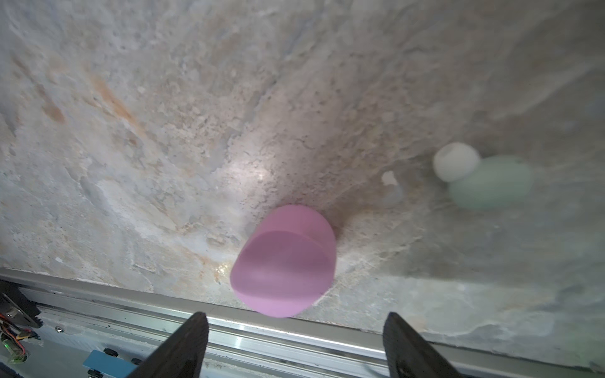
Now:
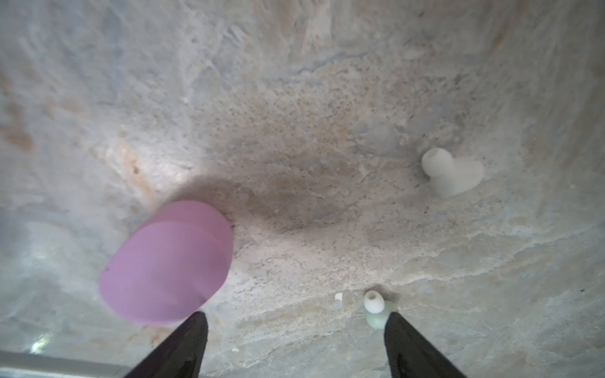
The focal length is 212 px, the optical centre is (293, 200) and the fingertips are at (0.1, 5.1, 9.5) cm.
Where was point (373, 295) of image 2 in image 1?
[449, 148]
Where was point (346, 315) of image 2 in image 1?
[420, 210]
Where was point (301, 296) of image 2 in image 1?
[331, 194]
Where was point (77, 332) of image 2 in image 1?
[168, 273]
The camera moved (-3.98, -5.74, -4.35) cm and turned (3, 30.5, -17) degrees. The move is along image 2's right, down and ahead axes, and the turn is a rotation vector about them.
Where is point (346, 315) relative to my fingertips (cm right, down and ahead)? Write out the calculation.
Same point in image 1: (420, 210)
Lens distortion: small, but non-square pixels can throw off triangulation
Depth ≈ 14.8 cm
Right of the camera ≈ 3.7 cm
Down from the camera ≈ 7.5 cm
From the fingertips = (right, down, depth) - fingertips = (3.7, 7.5, 14.8) - (0.1, 5.1, 9.5) = (3.6, 2.4, 5.3) cm
Between the fingers? no
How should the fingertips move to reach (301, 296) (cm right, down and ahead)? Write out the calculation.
Same point in image 1: (331, 194)
Lens distortion: small
Corrected for the turn = (331, 194) rotated by (-3, -30.5, 17) degrees = (215, 200)
Parallax in y = 200 - 296 = -96 px
Pixels from centre = 200 - 200 = 0 px
Depth = (focal length × move down - pixels from centre × move ahead) / parallax = (212 × (-5.74) - 0 × (-4.35)) / (-96) = (-1216.88 - 0) / (-96) = -1216.88 / (-96) = 12.7 cm
Right of the camera ≈ 0.5 cm
Down from the camera ≈ 5.4 cm
From the fingertips = (right, down, depth) - fingertips = (0.5, 5.4, 12.7) - (0.1, 5.1, 9.5) = (0.4, 0.3, 3.2) cm
Between the fingers? no
